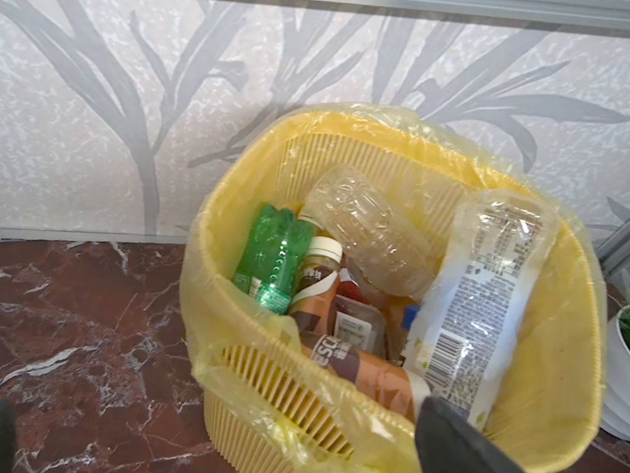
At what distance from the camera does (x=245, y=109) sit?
0.514 metres

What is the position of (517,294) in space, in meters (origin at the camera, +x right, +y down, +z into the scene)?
(0.133, 0.035, 0.326)

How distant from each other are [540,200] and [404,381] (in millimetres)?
169

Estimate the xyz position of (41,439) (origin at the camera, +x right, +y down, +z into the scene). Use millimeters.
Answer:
(-300, 212, 405)

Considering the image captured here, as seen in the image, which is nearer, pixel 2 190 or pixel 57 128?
pixel 57 128

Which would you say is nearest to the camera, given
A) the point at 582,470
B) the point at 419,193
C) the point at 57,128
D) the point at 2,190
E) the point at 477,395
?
the point at 477,395

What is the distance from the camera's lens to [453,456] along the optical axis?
0.305 feet

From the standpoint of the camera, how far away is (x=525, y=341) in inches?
13.40

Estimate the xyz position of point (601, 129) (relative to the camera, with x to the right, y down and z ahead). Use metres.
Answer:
(0.382, -0.144, 0.662)

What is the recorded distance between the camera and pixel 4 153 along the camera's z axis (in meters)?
0.468

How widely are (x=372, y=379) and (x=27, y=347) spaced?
431mm

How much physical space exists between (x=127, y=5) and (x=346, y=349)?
1.267 feet

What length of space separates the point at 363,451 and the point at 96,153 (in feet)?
1.557

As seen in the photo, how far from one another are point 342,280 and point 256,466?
0.610 feet

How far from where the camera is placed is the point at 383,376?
0.940 ft

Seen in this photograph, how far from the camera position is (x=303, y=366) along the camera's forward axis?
0.735ft

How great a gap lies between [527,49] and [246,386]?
50.4cm

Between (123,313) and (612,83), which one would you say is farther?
(612,83)

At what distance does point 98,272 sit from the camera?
54.6 centimetres

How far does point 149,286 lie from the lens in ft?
1.828

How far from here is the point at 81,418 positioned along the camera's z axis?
0.431 metres

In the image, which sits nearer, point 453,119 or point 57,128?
point 57,128

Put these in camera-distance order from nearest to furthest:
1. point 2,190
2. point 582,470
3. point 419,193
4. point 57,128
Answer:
point 419,193, point 57,128, point 2,190, point 582,470
